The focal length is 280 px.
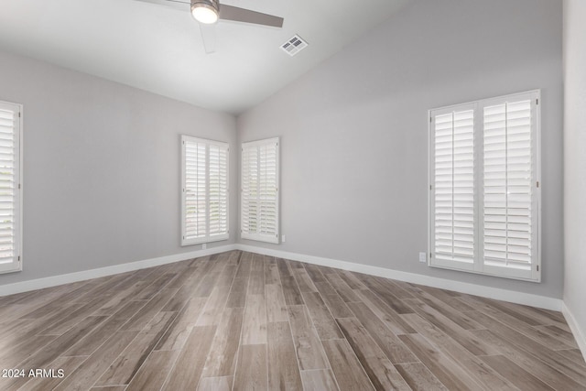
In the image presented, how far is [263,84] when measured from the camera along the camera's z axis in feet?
15.2

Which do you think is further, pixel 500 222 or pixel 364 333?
pixel 500 222

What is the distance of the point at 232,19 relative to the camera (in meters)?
2.29

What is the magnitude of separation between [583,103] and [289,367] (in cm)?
265

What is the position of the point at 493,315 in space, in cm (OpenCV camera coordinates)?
(182, 109, 251)

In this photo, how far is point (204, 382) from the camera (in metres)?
1.57

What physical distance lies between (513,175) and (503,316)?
1382mm

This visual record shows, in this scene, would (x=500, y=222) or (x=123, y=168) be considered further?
(x=123, y=168)

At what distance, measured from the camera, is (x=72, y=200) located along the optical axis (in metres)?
3.45

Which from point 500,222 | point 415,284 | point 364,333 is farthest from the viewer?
point 415,284

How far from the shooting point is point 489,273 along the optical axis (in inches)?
115

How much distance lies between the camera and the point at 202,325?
229 cm

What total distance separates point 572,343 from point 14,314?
4592mm

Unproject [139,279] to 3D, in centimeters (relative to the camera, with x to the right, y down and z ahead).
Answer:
(-199, 109, 358)

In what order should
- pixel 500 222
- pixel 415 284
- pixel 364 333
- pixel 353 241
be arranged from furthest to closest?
1. pixel 353 241
2. pixel 415 284
3. pixel 500 222
4. pixel 364 333

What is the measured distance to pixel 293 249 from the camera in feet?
15.5

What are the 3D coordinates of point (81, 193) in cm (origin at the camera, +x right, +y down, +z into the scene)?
(-271, -2, 352)

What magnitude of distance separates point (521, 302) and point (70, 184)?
525 centimetres

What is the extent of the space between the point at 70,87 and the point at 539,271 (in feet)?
18.5

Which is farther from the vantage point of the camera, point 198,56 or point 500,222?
point 198,56

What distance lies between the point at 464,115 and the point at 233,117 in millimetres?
4036

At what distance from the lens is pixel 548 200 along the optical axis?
105 inches

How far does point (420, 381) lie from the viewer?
1.59m
